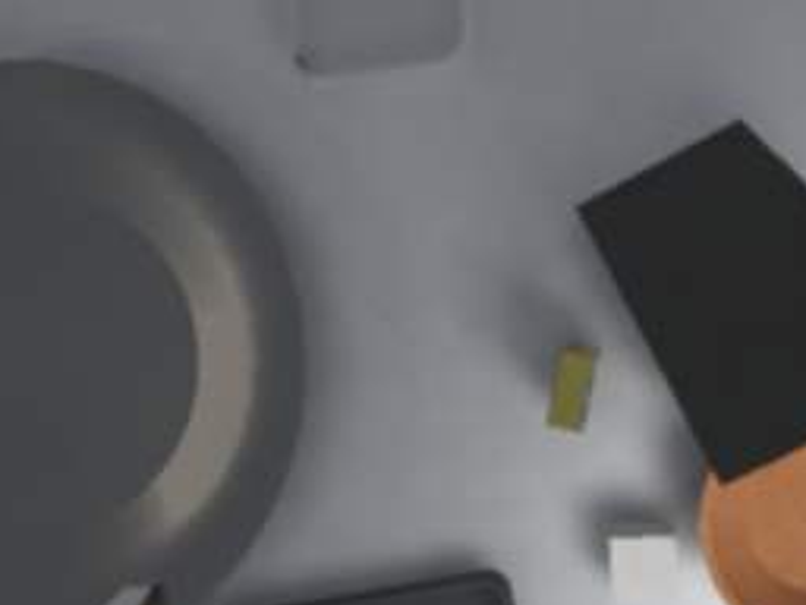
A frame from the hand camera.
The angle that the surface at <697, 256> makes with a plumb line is 36 degrees.
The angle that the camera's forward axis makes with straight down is 13 degrees.
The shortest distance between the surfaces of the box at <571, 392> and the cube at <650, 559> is 4.6 centimeters.
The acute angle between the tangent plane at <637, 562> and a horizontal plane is 0 degrees.
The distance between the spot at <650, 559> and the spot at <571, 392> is 7.9 centimeters.
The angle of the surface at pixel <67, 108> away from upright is 68 degrees.
